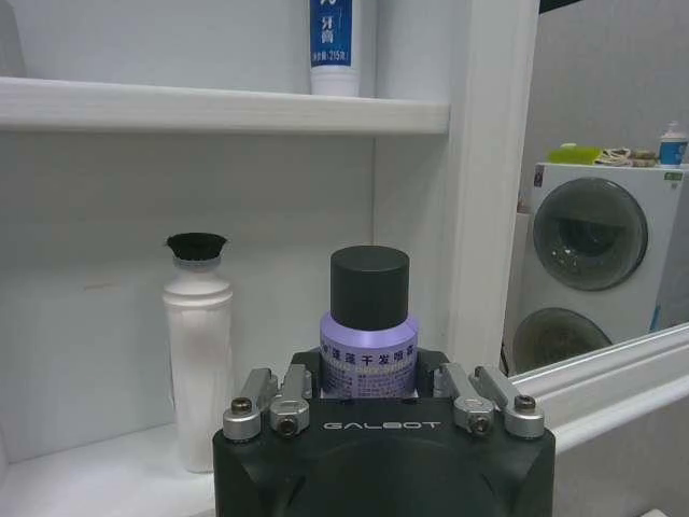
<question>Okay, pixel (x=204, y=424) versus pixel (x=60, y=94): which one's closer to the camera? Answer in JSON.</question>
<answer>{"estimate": "pixel (x=60, y=94)"}</answer>
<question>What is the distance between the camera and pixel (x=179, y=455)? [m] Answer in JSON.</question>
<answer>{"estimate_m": 0.278}</answer>
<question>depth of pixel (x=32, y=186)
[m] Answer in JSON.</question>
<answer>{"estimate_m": 0.241}</answer>
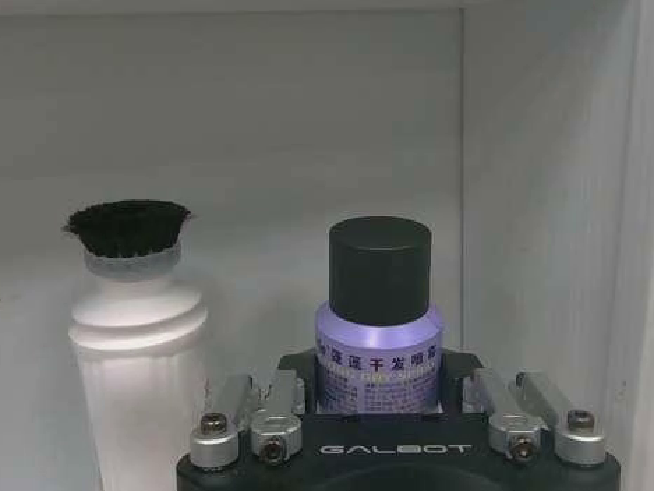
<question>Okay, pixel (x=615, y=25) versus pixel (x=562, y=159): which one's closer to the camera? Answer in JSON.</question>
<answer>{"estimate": "pixel (x=615, y=25)"}</answer>
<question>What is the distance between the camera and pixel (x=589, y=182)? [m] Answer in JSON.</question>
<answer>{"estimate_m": 0.170}</answer>
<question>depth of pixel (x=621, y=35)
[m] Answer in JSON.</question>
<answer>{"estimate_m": 0.150}</answer>
